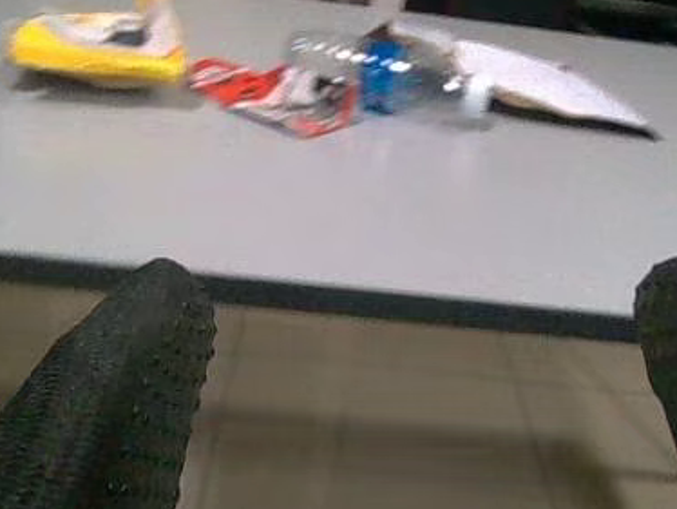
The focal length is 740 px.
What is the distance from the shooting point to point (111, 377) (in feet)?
0.237

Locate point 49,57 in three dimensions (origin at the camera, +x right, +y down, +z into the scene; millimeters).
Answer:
(-177, -121, 455)

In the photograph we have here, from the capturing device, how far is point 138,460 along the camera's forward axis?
0.074 metres

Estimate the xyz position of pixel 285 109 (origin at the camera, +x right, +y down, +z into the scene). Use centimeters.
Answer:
(-3.6, -9.8, 50.1)

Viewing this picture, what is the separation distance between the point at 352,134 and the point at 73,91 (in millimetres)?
187

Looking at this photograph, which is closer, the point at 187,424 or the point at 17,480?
the point at 17,480

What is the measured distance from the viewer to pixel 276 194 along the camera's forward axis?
0.391 m

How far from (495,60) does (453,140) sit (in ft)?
0.472

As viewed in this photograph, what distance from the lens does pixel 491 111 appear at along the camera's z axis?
0.563 meters

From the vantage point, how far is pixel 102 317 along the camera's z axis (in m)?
0.082

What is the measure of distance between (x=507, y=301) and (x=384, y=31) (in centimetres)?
31.9

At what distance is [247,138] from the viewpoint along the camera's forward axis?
0.452 meters

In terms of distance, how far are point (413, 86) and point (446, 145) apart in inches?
2.66

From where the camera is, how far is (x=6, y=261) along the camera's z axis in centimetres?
30.6

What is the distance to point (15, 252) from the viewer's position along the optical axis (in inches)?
12.08

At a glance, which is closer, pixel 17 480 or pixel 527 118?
pixel 17 480
